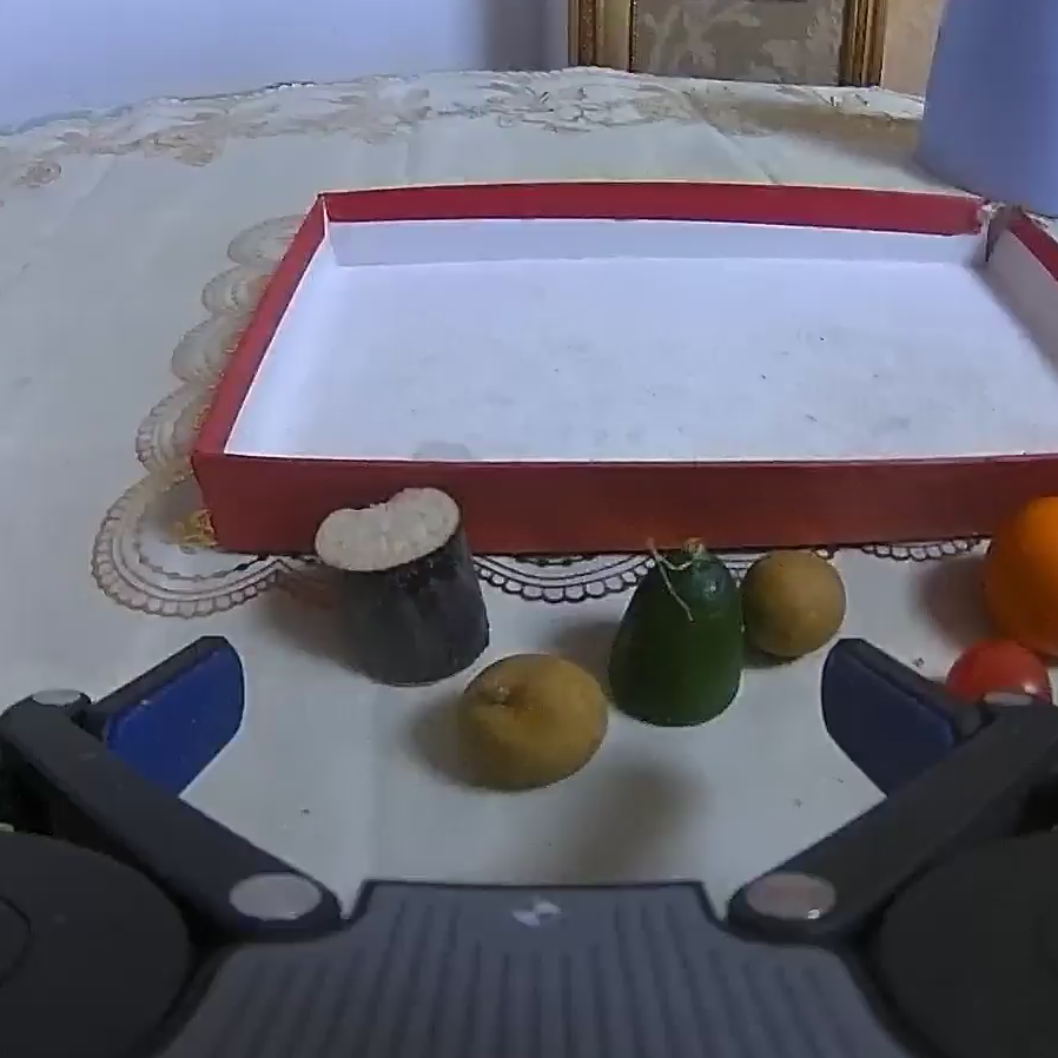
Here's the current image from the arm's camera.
Question: Which way, right or left in the camera's view, would the blue kettle move if kicked on the side turned toward the green fruit located at (679, 635)?
Answer: right

Question: With x counting up from the image's left edge, would assigning the green fruit located at (679, 635)'s x to the blue kettle by mistake give an x that is too large or too small?
Answer: too small

Question: Which would take fewer copies to span the length of a table: the green fruit located at (679, 635) or the blue kettle?
Answer: the blue kettle

Question: If someone wrote a plus sign in front of their answer for the length of the green fruit located at (679, 635) minus the length of the blue kettle, did they err?
Answer: yes

Question: A time-of-flight sensor at the camera times light round trips. Which gives the shorter round trip: the blue kettle or the green fruit located at (679, 635)?
Answer: the green fruit

